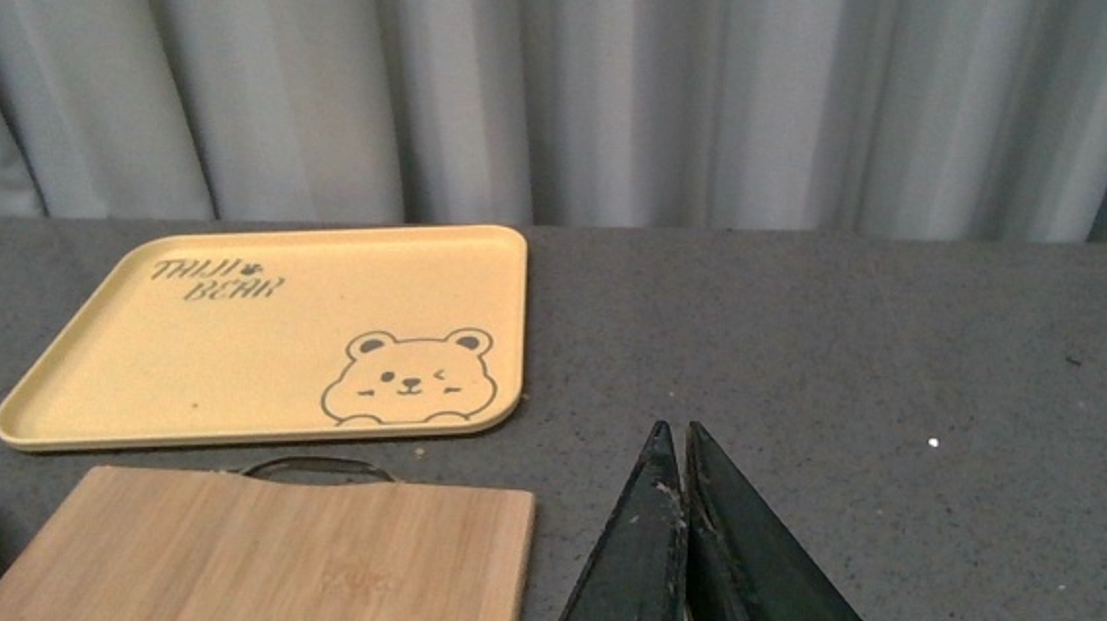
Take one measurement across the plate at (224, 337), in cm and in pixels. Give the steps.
Physical size ≈ 31.7 cm
Edge pixels: (50, 344), (522, 328)
Size in pixels = √((522 − 50)² + (344 − 328)²) = 472 px
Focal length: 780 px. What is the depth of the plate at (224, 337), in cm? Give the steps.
Depth = focal length × physical size / size in pixels = 780 × 31.7 / 472 = 52.4 cm
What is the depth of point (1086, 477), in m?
0.430
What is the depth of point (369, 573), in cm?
35.3
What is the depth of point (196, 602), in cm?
35.4
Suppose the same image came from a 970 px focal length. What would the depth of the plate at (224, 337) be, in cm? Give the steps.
Depth = focal length × physical size / size in pixels = 970 × 31.7 / 472 = 65.1 cm
